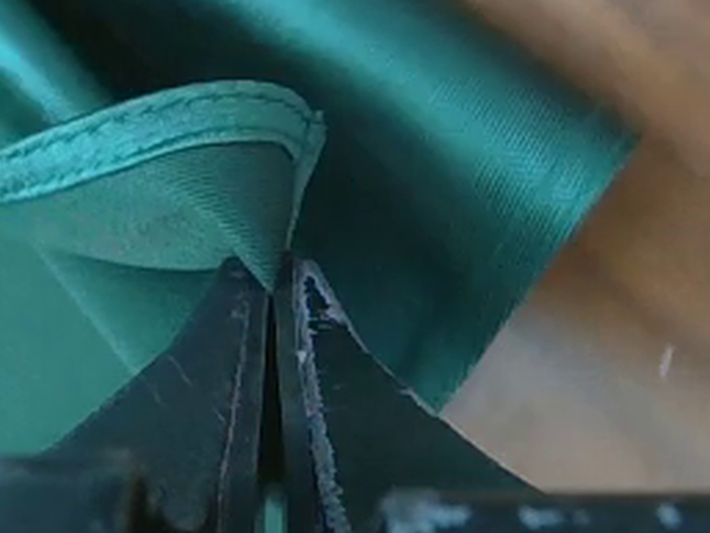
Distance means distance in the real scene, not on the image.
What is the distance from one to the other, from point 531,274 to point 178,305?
0.057 m

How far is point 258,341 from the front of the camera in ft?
0.364

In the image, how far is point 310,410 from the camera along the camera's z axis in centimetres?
9.3

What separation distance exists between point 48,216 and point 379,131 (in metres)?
0.053

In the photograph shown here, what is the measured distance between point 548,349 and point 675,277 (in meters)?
0.024

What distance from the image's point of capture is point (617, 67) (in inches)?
6.31

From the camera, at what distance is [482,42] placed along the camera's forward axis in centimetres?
16.2

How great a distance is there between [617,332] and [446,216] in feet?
0.110

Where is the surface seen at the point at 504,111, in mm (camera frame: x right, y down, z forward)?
(22, -23, 159)

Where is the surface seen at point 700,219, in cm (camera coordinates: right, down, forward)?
(5.1, -0.7, 16.4)

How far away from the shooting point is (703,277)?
0.168 metres

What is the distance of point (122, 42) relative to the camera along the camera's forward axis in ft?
0.597

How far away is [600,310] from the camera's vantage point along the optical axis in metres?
0.176

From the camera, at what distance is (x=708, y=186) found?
162mm

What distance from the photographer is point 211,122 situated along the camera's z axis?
0.146 m

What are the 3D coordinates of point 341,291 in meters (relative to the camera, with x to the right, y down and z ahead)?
(-0.003, 0.004, 0.183)

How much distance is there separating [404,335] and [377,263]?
1.3 cm
